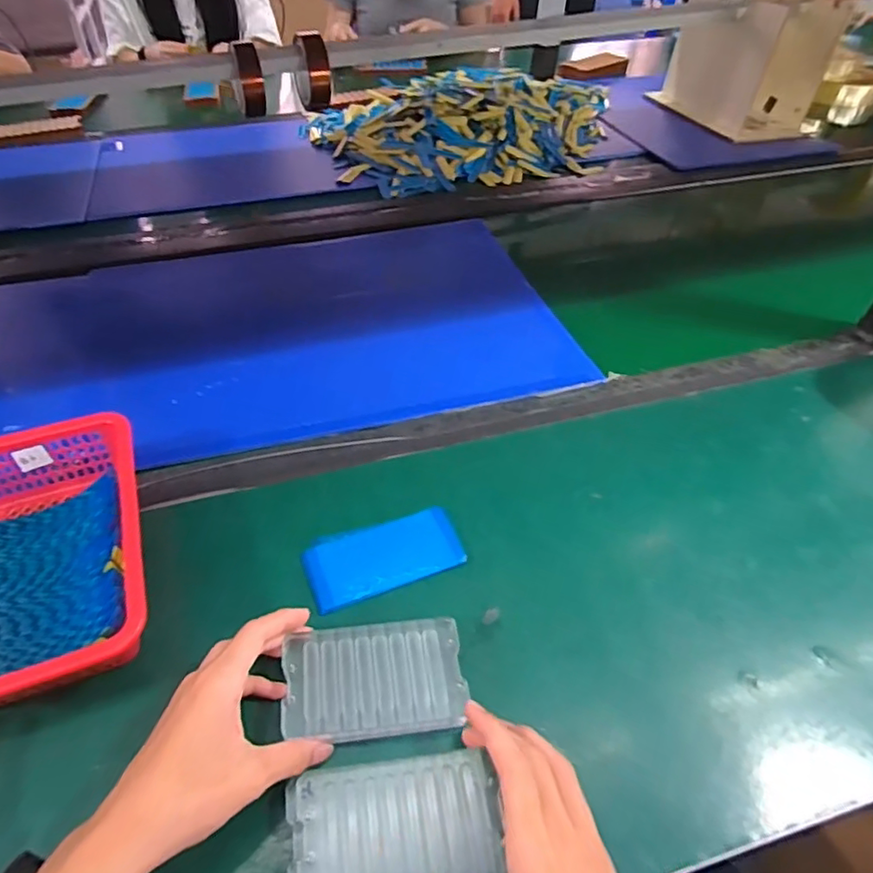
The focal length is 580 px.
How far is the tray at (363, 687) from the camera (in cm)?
39.0
